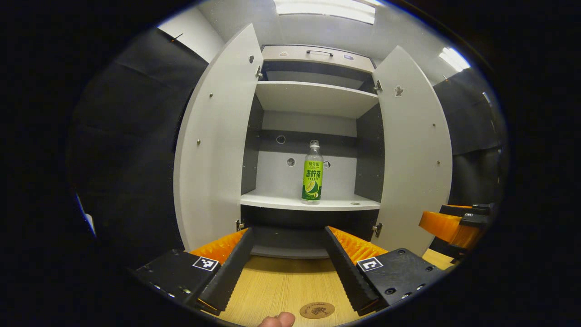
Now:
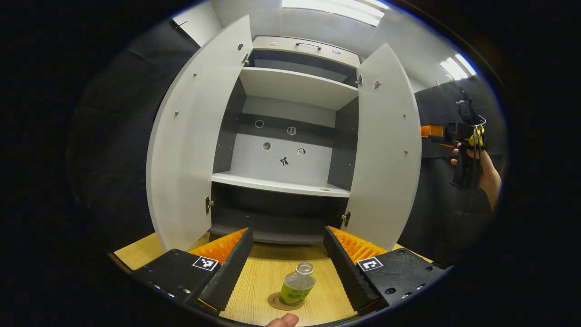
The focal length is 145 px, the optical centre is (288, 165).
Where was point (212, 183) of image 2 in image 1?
[241, 206]
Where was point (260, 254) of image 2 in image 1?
[291, 269]
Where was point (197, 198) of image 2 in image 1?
[228, 222]
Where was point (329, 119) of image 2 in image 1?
[351, 128]
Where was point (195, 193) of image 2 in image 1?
[226, 216]
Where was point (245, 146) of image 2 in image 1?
[269, 164]
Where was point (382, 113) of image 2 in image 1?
[406, 121]
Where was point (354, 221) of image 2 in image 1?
[385, 232]
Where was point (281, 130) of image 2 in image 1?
[303, 144]
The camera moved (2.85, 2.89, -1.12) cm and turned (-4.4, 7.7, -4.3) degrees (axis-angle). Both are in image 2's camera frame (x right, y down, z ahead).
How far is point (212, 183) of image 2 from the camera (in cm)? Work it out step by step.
In image 1: (241, 206)
Lens distortion: too large to triangulate
Estimated depth ~ 39.5 cm
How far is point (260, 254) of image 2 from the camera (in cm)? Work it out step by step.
In image 1: (291, 269)
Lens distortion: too large to triangulate
Estimated depth ~ 45.1 cm
